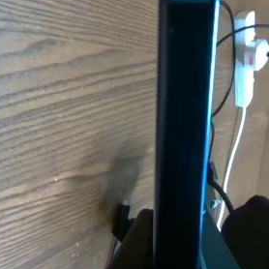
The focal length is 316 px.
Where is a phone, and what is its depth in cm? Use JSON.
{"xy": [187, 84], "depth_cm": 5.7}
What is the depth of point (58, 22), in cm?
25.4
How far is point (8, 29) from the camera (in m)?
0.219
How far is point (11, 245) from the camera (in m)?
0.254
